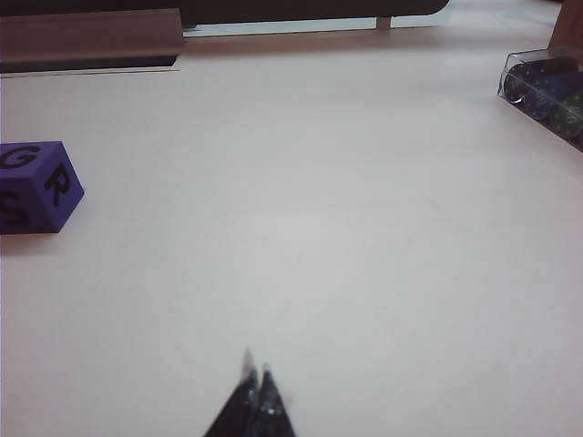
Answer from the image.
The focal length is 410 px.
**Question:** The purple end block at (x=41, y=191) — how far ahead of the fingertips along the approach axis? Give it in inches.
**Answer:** 7.6 in.

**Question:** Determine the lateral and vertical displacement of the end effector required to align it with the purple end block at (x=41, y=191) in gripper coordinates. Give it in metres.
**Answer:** Left: 0.175 m; down: 0.056 m.

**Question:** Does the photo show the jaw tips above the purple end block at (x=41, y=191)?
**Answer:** No.

